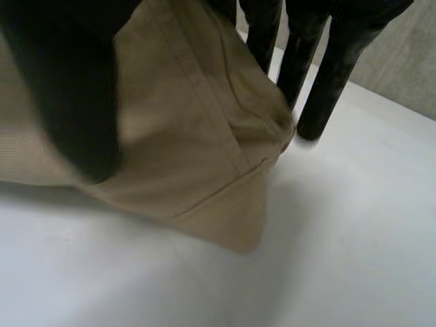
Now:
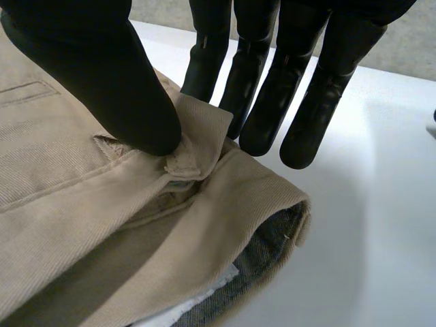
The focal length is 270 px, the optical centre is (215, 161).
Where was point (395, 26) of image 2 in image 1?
out of view
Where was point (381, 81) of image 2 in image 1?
out of view
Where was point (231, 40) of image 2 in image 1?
[374, 94]
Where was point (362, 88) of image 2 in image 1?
out of view
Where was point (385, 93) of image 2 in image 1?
out of view
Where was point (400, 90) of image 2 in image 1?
out of view
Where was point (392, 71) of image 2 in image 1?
out of view
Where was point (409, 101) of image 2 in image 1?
out of view
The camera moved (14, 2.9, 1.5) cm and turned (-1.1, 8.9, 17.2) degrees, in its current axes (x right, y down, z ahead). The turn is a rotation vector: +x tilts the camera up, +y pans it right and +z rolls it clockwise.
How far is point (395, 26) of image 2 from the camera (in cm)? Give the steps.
Match in image 1: out of view, so can't triangulate
Estimated depth ~ 40.8 cm
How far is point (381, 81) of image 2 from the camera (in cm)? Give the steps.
Match in image 1: out of view, so can't triangulate
Estimated depth ~ 37.1 cm
